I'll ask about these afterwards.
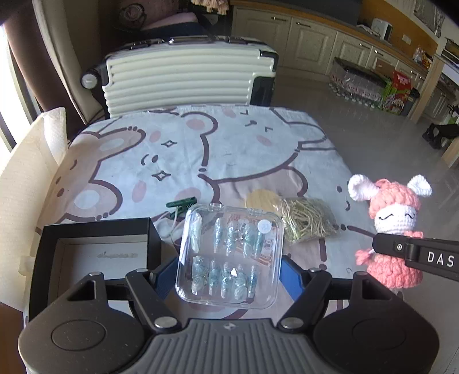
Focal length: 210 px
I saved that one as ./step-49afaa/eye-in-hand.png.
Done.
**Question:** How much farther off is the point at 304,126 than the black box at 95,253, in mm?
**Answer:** 233 mm

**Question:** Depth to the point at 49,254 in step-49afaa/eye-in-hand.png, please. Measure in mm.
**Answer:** 250 mm

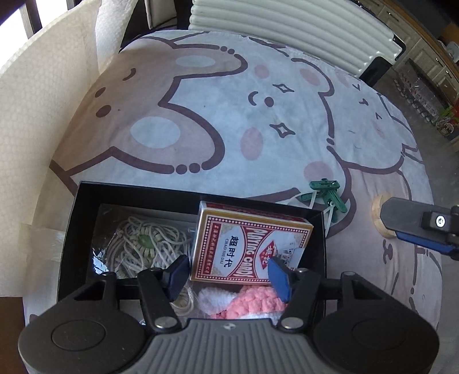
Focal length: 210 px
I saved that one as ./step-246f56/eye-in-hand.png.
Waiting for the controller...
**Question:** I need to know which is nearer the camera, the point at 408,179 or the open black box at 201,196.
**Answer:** the open black box at 201,196

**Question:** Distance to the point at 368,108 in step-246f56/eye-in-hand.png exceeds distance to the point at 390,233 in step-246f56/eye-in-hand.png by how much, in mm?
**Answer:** 108 mm

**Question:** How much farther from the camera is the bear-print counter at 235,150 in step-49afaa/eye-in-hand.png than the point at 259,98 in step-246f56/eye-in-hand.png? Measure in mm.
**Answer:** 174 mm

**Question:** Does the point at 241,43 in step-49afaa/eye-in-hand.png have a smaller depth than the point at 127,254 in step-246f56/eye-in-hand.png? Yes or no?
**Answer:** no

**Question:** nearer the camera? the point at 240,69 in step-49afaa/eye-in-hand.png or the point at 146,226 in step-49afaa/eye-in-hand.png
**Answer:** the point at 146,226 in step-49afaa/eye-in-hand.png

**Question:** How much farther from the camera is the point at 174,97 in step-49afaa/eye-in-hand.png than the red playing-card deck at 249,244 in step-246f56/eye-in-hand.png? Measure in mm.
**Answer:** 351 mm

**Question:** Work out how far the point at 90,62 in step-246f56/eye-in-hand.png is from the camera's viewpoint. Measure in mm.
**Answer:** 203 mm

